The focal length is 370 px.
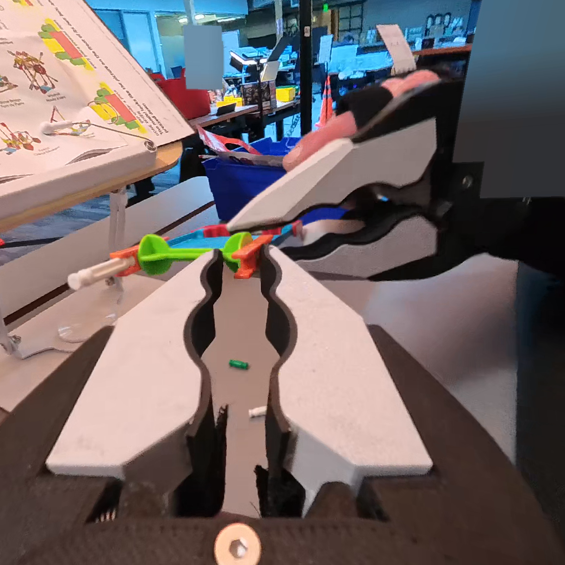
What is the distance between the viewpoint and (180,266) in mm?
489

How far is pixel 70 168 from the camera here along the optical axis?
0.928ft

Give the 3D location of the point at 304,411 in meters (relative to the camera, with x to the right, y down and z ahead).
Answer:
(0.004, 0.025, 0.073)

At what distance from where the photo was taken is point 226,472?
25.0cm

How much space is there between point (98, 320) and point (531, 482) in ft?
1.275

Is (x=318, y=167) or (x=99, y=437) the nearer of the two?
(x=99, y=437)

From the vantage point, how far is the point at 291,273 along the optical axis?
116 millimetres

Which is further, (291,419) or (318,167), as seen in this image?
(318,167)

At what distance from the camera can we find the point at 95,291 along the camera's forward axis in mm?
453

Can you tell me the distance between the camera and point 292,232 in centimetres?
20.6

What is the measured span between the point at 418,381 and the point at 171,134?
400 mm

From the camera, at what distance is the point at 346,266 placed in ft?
0.609

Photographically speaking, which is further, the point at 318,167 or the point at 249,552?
the point at 318,167

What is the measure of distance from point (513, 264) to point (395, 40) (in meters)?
2.072

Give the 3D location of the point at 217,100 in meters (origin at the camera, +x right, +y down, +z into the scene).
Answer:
(-0.592, -1.607, 3.278)

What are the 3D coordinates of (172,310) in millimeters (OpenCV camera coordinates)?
(-30, 7, 97)

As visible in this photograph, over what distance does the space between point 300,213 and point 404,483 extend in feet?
0.402

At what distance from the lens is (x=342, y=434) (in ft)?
0.227

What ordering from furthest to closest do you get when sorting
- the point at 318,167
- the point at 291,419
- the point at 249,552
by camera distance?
the point at 318,167
the point at 291,419
the point at 249,552

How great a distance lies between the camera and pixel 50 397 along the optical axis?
70 millimetres

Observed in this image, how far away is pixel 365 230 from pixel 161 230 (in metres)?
0.514

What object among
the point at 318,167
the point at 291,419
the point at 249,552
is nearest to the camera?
the point at 249,552

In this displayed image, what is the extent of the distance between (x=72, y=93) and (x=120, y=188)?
0.099 meters
